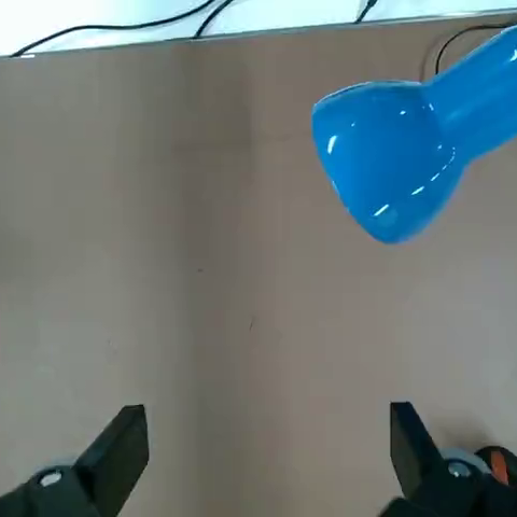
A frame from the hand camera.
What is the lateral distance, with direction, from the gripper tips to the blue lamp?
Right: 8.5 centimetres
What vertical offset, in the gripper frame, lies between the blue lamp and the gripper's approach axis?
Up: 11.8 centimetres
Where along the depth axis is the blue lamp, counting from the camera?
23.1 centimetres
